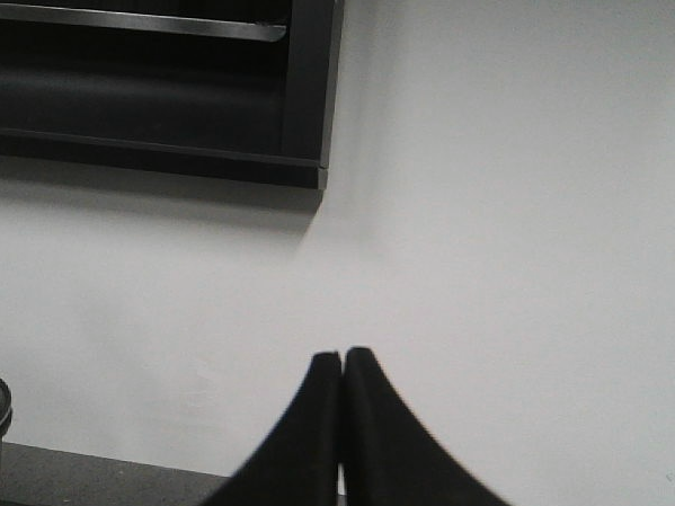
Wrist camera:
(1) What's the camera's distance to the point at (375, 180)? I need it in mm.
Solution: 549
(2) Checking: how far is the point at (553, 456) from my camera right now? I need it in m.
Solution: 0.568
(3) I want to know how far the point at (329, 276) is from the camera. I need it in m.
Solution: 0.566
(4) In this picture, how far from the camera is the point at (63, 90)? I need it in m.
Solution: 0.539
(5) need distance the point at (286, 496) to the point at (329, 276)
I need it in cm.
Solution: 50.0
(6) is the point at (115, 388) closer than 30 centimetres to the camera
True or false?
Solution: False.
